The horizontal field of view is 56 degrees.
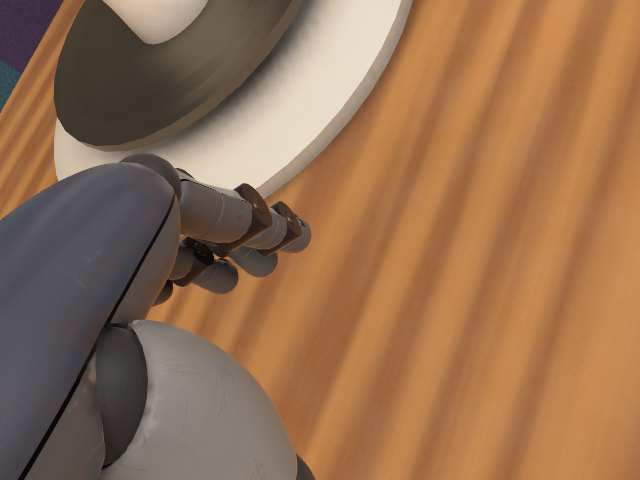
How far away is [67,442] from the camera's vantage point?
0.080m

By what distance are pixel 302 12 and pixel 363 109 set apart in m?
0.110

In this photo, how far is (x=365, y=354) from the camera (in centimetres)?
38.3

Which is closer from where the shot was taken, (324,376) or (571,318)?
(571,318)

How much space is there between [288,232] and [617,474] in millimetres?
209

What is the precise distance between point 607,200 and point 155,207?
0.974 feet

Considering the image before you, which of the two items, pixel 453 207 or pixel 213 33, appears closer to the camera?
pixel 453 207

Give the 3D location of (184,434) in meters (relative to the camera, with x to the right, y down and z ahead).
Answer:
(-0.021, 0.031, 0.095)

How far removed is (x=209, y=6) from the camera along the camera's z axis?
1.753 feet

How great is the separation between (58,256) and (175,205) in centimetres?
3.6

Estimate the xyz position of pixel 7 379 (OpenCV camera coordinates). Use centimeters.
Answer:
(-4.0, 1.8, 7.8)

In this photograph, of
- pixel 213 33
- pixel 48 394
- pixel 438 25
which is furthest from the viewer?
pixel 213 33

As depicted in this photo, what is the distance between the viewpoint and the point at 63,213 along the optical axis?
4.24 inches

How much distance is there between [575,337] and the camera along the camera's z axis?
322 millimetres

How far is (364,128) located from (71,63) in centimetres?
34.5

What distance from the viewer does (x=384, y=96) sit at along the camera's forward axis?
465 mm

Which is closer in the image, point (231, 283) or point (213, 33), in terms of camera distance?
point (231, 283)

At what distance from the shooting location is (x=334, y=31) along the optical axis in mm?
482

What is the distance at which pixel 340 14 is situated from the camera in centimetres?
48.6

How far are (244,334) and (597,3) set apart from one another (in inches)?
13.06

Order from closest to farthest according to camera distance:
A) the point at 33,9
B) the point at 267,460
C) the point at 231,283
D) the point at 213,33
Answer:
the point at 267,460 < the point at 231,283 < the point at 213,33 < the point at 33,9

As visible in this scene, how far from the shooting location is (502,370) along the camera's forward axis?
1.099ft

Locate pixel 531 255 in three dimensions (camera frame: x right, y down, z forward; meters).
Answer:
(0.124, 0.009, 0.353)
